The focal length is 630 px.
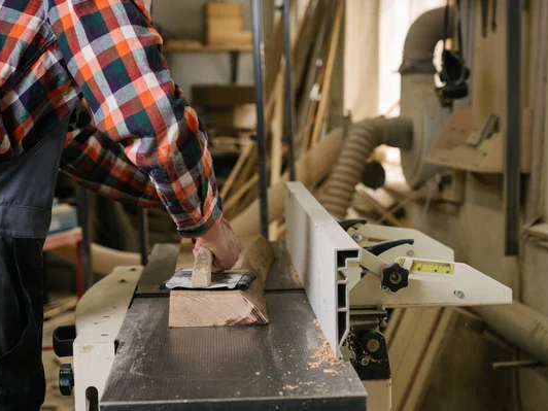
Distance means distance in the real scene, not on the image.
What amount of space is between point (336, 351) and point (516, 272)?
118 cm

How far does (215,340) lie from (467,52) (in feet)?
5.17

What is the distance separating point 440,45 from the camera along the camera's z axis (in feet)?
8.22

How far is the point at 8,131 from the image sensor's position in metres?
1.04

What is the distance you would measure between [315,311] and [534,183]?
979mm

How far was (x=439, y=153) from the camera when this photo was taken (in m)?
2.13

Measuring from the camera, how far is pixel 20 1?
3.18 ft

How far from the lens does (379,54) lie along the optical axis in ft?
10.6

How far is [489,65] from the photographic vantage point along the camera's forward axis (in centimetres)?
202

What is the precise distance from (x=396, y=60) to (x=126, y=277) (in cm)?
203

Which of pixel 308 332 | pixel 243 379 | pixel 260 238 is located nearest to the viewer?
pixel 243 379

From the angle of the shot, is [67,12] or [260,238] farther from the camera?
[260,238]

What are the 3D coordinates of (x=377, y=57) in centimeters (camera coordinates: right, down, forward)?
(54, -77, 327)

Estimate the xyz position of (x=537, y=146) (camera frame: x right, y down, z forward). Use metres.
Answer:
(0.73, -0.16, 1.76)

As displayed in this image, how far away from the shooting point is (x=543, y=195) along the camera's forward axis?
69.1 inches

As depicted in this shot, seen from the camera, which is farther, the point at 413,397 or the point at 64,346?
the point at 413,397

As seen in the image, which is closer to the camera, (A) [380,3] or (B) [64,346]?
(B) [64,346]

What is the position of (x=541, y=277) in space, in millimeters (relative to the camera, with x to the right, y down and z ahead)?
(743, 201, 1766)

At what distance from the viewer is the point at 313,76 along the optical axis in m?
4.08

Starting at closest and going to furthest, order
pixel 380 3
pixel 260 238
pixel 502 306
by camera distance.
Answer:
pixel 260 238 → pixel 502 306 → pixel 380 3

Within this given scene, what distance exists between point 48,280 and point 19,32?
3.47 meters

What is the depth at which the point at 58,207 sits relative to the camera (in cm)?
293

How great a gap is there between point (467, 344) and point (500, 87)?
0.80 meters
